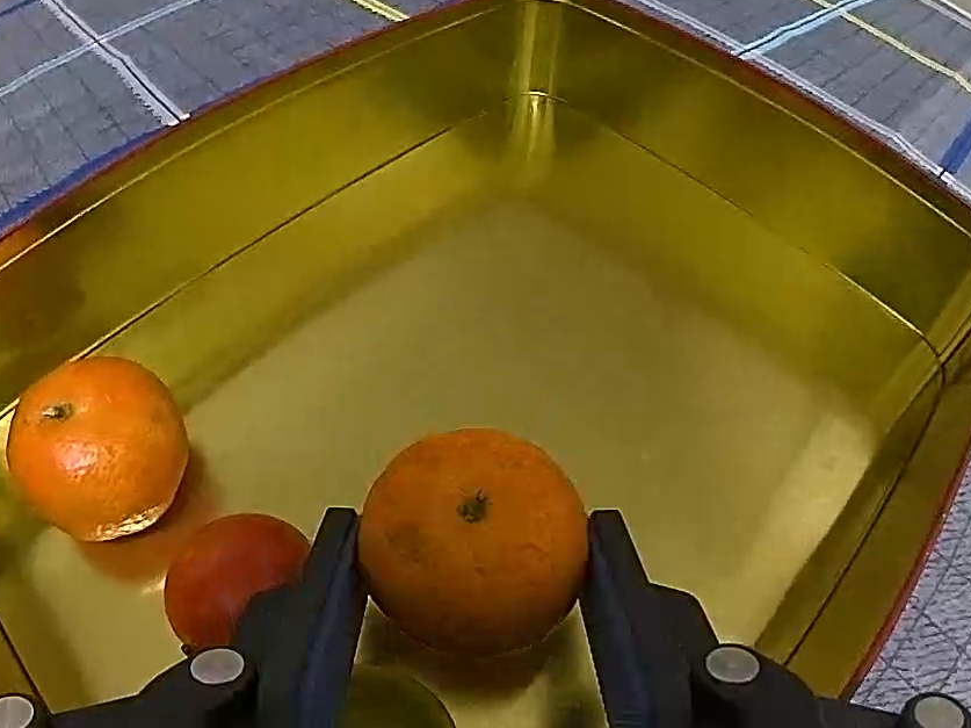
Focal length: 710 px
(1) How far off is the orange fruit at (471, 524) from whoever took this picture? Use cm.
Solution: About 10.1 cm from the camera.
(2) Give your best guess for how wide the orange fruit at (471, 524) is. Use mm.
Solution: roughly 35 mm
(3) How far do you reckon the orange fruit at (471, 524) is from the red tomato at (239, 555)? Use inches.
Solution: About 1.8 in.
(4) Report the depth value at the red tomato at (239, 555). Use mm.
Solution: It's about 118 mm away.
